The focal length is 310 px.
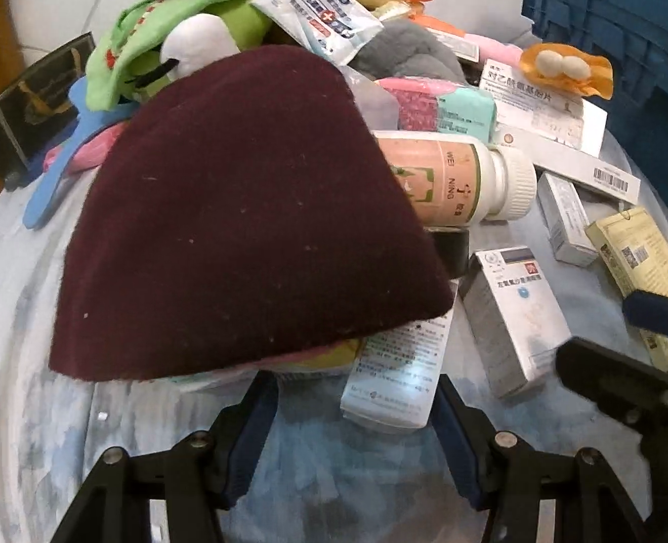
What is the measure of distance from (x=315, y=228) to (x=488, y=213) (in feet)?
0.37

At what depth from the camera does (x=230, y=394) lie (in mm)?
124

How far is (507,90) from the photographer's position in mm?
203

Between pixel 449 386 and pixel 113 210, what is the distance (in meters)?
0.13

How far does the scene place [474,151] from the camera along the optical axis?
0.13 m

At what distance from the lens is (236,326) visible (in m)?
0.07

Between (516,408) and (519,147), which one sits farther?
(519,147)

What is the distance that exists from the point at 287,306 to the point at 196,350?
0.03 m

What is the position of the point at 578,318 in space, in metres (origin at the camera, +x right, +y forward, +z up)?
(0.133, 0.130, -0.022)

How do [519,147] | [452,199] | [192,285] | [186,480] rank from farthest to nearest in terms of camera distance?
[519,147] → [452,199] → [192,285] → [186,480]

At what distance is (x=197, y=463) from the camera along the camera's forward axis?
6.2 centimetres

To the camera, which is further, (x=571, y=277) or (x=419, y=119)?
(x=419, y=119)

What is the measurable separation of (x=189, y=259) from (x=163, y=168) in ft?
0.11

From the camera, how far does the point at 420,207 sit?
0.14 metres

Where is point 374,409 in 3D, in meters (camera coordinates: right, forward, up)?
(0.013, 0.091, -0.044)

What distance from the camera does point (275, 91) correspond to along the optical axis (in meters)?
0.10

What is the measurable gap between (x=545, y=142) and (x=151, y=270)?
0.23 meters

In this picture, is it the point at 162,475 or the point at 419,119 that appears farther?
the point at 419,119

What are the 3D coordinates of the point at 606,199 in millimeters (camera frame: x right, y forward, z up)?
(216, 174, 65)

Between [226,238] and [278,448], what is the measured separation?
8.7 centimetres

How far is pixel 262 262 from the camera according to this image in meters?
0.07

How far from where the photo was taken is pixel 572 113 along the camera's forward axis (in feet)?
0.60

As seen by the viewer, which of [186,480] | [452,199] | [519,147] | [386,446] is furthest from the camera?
[519,147]
